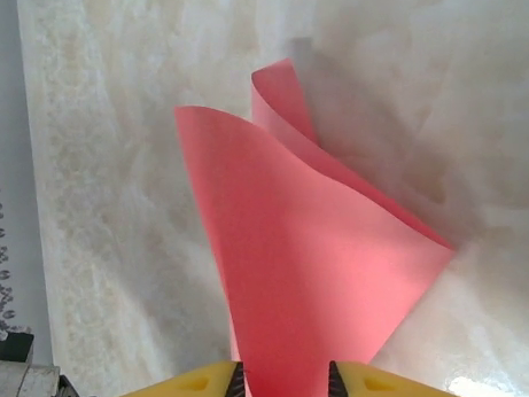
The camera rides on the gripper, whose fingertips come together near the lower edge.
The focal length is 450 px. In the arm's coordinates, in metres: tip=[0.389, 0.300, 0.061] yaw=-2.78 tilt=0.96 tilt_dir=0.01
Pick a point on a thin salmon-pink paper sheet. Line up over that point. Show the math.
Thin salmon-pink paper sheet: pixel (324, 259)
Where the gripper would land: (432, 323)
Gap right in the image: about -0.032 m
Gap up in the image: about 0.013 m
Image right, in the arm's axes = (cos(yaw), sin(yaw)) = (cos(-2.78), sin(-2.78)) = (-0.935, -0.354)
Image up, in the arm's axes = (-sin(yaw), cos(yaw)) = (0.354, -0.935)
Move = gap right * image right + gap up * image up = -0.032 * (-0.935, -0.354) + 0.013 * (0.354, -0.935) = (0.035, -0.001) m
Goal = tip + move = (0.389, 0.300) + (0.035, -0.001) = (0.424, 0.299) m
Length of the move = sqrt(0.035^2 + (-0.001)^2) = 0.035 m
Lined up before moving (within 0.02 m)? 0.035 >= 0.02, so no
